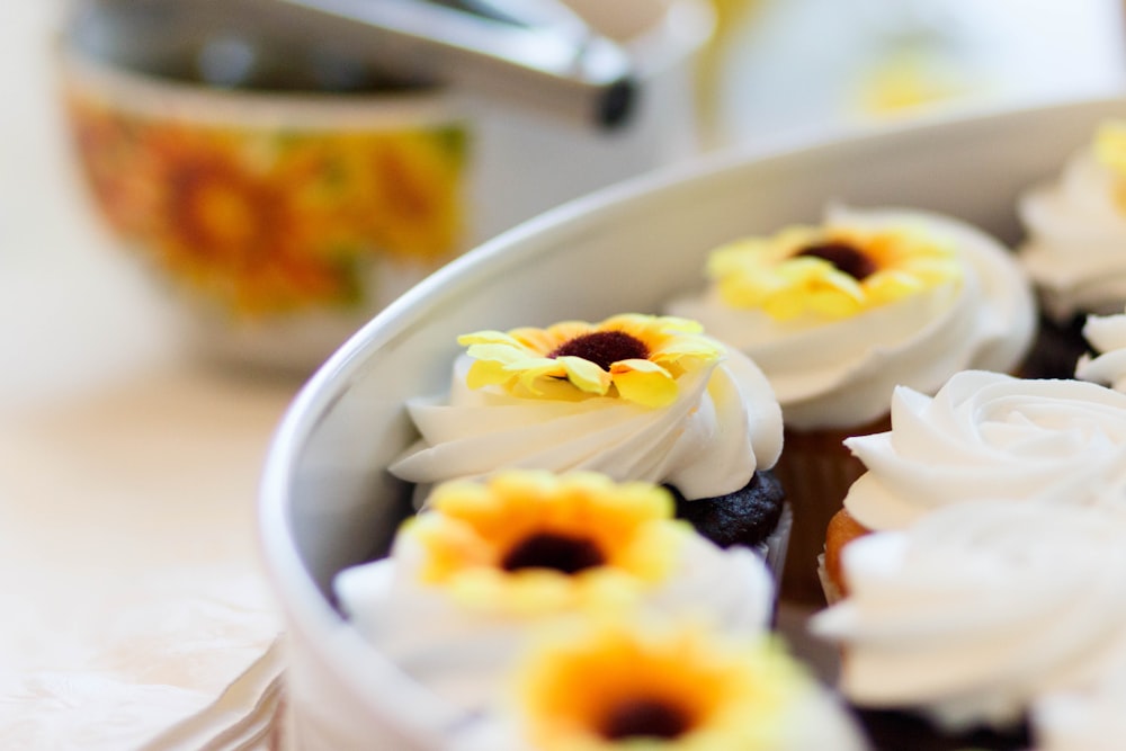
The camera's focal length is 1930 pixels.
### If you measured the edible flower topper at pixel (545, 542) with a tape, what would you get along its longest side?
1.8 in

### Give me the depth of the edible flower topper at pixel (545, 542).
11.4 in

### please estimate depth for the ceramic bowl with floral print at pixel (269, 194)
18.5 in

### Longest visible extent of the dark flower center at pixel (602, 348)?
0.7 in

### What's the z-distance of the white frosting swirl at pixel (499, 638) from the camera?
11.1 in

